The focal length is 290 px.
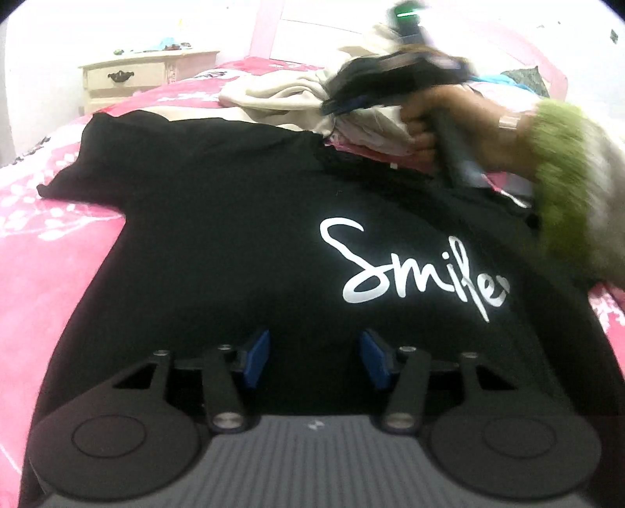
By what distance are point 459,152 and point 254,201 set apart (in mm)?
182

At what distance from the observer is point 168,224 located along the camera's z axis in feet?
0.60

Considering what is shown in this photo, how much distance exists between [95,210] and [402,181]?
12.19 inches

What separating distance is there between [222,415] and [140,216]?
0.18 meters

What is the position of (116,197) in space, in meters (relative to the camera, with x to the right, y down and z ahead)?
(-0.167, -0.059, 0.194)

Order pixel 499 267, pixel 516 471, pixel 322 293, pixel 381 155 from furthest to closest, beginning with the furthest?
pixel 381 155 → pixel 499 267 → pixel 322 293 → pixel 516 471

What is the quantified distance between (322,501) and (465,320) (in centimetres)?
17.1

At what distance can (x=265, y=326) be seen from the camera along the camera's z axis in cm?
14.8

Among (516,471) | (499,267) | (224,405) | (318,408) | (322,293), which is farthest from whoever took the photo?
(499,267)

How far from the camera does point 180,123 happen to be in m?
0.28

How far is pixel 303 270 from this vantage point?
7.09 inches

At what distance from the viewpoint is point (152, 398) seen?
0.06 m

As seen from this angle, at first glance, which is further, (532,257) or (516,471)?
(532,257)

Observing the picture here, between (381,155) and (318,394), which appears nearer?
(318,394)

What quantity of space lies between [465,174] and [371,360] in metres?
0.20

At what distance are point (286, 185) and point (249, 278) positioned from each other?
113 millimetres

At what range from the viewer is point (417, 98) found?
218 mm

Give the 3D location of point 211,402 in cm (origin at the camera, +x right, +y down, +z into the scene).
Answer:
(-2.7, 3.4, 6.5)

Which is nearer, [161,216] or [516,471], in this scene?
[516,471]

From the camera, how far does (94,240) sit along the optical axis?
6.38 inches

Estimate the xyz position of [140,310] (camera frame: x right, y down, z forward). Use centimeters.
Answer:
(-9.6, 2.3, 13.6)

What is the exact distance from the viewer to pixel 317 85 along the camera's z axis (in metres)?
0.37

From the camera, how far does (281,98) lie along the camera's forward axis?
0.38 m
